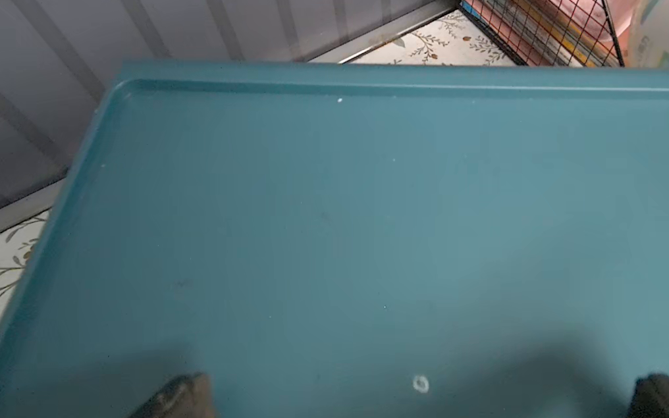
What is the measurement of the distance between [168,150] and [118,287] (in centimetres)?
3.8

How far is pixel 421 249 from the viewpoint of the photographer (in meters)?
0.119

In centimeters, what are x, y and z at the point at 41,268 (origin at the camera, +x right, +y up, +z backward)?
(-7.1, -1.2, -12.9)

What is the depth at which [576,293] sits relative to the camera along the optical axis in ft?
0.352

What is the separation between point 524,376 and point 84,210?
12.2 centimetres

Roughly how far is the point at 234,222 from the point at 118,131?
4.8 centimetres

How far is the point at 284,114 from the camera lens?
0.144 metres

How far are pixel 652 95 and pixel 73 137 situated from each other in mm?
449

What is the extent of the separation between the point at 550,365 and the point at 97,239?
119mm

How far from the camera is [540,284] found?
4.33 inches

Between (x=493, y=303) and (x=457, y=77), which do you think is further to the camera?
(x=457, y=77)

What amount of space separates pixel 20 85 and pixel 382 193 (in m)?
0.360

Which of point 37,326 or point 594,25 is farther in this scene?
point 594,25

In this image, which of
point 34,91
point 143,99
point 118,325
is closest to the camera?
point 118,325

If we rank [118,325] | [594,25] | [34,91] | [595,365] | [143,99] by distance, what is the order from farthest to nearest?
[34,91] → [594,25] → [143,99] → [118,325] → [595,365]

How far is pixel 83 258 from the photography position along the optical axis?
0.428 feet

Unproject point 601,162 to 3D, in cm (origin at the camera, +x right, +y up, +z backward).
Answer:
(8.0, 1.3, -12.1)

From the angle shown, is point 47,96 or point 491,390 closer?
point 491,390

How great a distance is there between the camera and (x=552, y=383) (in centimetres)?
10.0

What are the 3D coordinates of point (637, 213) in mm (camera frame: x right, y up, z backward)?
(85, -2, -113)

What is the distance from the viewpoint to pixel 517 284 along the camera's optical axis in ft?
0.364

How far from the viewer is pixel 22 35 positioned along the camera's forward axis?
0.346 metres

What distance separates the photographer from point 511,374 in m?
0.103
